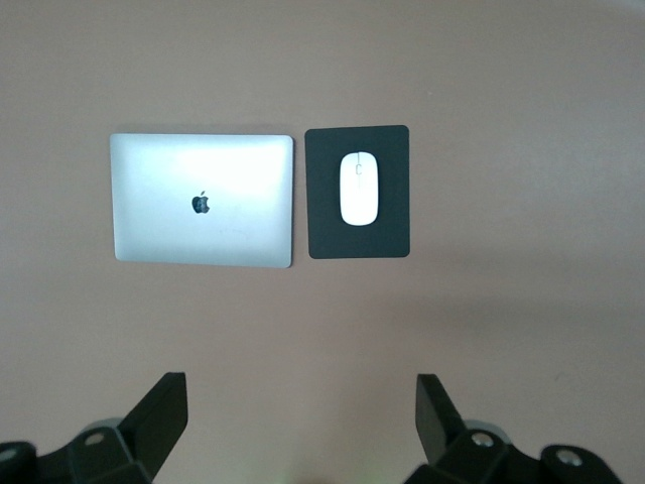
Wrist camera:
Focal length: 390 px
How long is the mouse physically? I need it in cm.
Roughly 11.5 cm.
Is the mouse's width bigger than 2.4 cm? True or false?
True.
